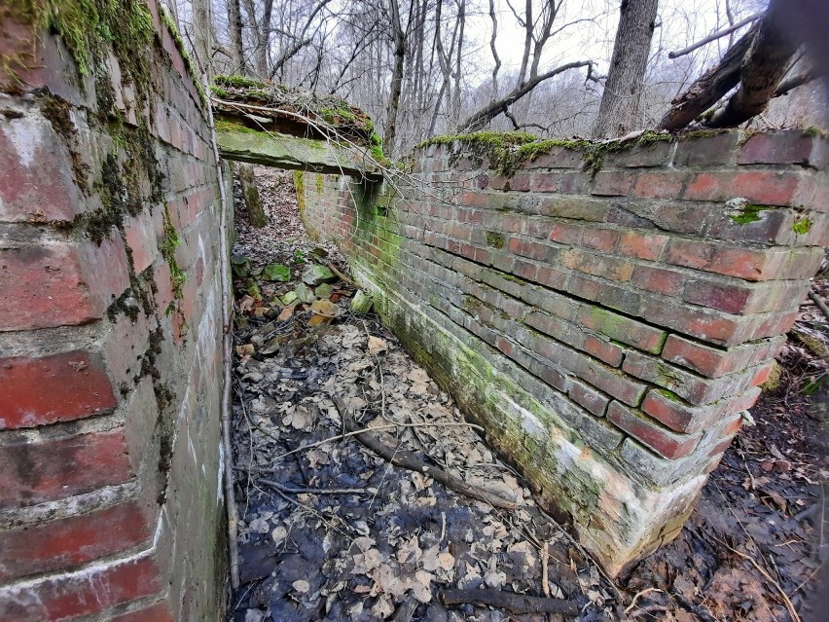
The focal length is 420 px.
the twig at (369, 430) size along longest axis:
0.80 m
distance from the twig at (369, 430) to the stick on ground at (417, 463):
0.25 m
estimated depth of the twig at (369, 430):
1.64 m
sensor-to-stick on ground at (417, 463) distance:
1.49 m
